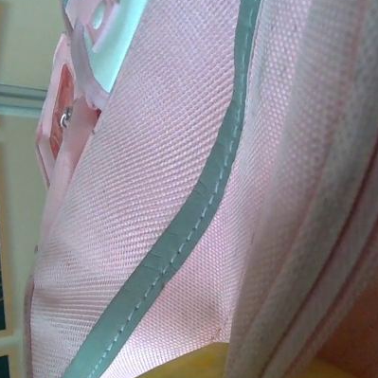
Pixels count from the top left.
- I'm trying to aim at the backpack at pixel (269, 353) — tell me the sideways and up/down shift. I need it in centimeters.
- Right by 0.5 cm; up by 2.4 cm
